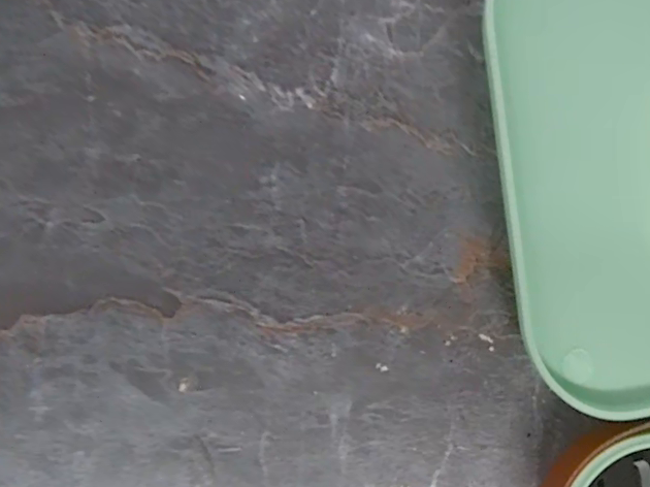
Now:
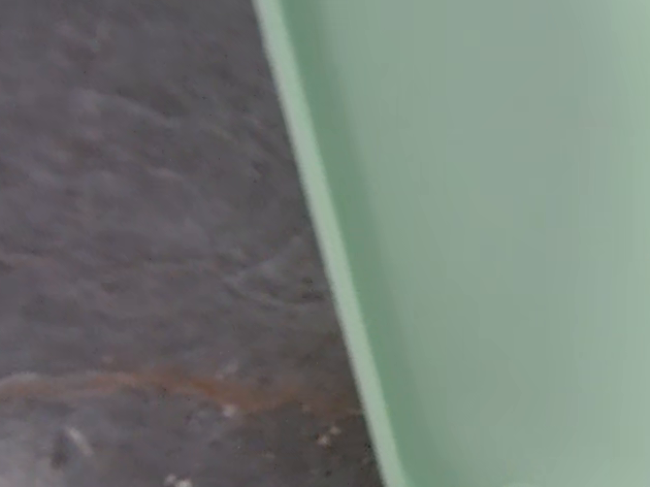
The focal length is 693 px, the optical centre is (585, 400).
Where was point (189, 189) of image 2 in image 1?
[383, 224]
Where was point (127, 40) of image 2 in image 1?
[356, 162]
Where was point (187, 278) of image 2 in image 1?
[383, 265]
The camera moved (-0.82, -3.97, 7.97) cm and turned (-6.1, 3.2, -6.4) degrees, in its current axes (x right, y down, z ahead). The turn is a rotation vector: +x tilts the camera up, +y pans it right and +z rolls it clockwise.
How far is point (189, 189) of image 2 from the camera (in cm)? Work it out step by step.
Match in image 1: (383, 224)
Lens distortion: small, but non-square pixels can throw off triangulation
Depth by eye ≈ 7.4 cm
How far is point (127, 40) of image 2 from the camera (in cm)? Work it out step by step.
Match in image 1: (356, 162)
Lens distortion: small, but non-square pixels can throw off triangulation
Depth by eye ≈ 6.9 cm
